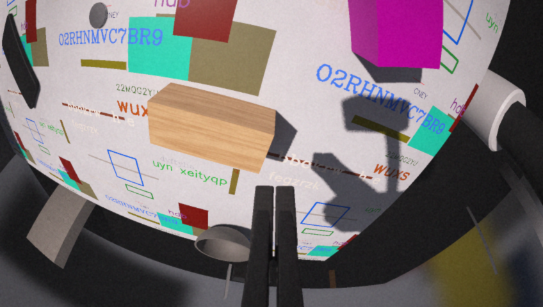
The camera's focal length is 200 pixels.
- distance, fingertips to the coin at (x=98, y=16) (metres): 0.199
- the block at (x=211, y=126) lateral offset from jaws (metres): 0.040 to the left
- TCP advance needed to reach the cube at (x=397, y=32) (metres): 0.033
